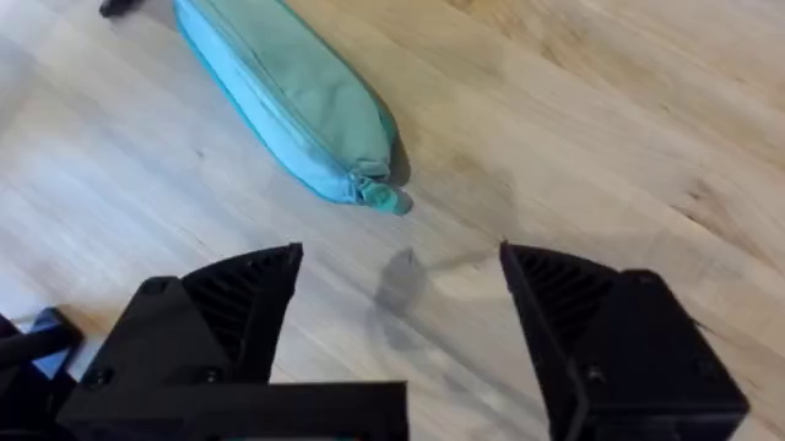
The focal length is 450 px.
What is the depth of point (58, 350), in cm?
39.7
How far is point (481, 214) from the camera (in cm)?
33.9
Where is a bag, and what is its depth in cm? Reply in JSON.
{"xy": [288, 92], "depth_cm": 28.0}
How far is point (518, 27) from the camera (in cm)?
33.7
